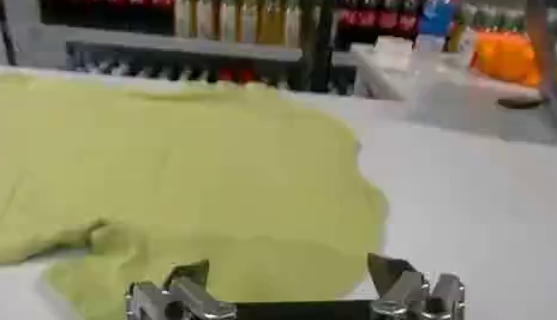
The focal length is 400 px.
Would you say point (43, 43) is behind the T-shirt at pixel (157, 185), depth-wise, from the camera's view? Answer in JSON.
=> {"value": true}
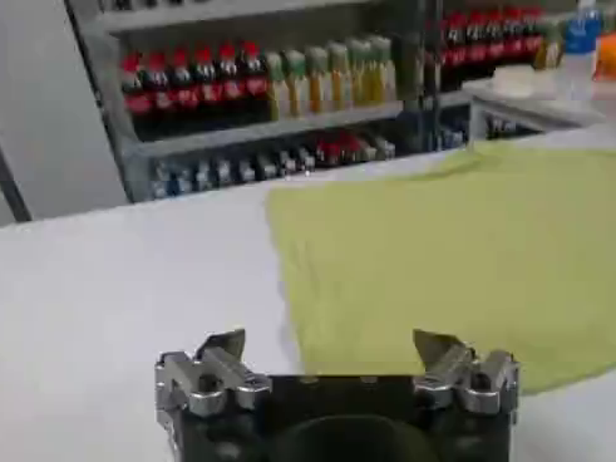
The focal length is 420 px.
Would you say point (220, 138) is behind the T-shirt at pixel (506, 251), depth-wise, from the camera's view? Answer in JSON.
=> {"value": true}
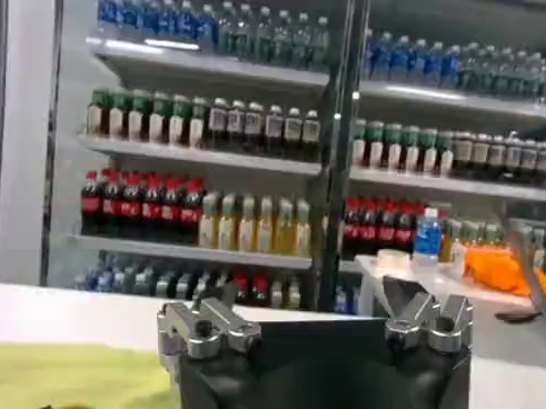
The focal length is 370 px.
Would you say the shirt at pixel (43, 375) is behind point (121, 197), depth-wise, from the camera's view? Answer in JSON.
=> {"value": false}
